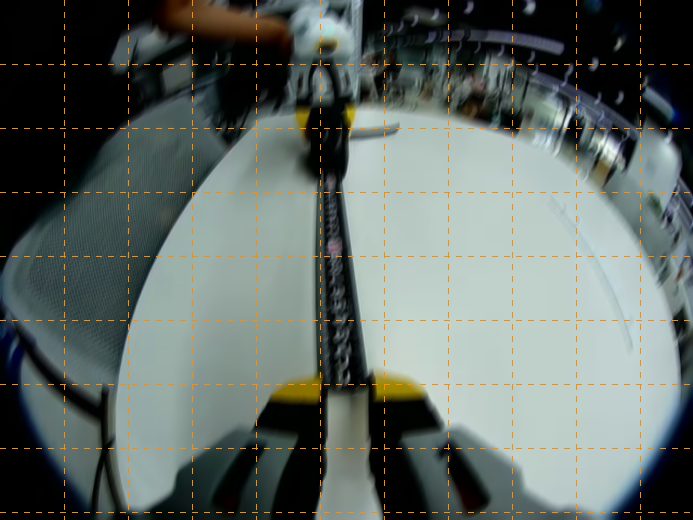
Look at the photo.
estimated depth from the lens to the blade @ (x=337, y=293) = 15.0 cm
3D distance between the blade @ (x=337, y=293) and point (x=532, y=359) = 16.3 cm
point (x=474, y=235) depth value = 20.7 cm
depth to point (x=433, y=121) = 47.3 cm
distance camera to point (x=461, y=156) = 33.6 cm
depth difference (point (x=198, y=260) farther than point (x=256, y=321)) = 3.3 cm
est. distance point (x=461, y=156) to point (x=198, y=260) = 41.9 cm
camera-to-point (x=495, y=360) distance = 13.1 cm
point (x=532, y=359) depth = 12.7 cm
